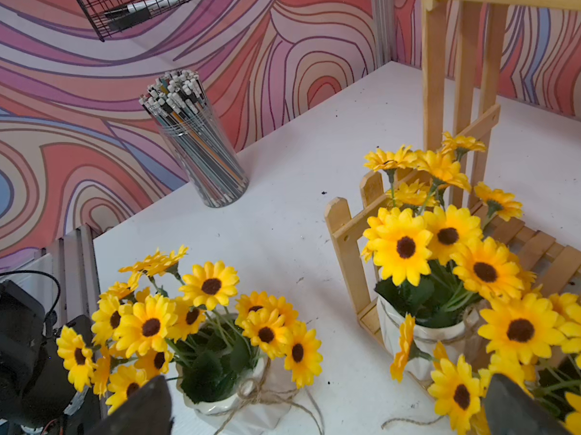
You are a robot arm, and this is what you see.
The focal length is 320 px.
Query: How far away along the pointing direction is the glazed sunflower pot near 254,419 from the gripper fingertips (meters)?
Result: Close to 0.11 m.
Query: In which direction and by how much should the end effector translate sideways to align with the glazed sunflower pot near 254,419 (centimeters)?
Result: 7 cm to the left, more or less.
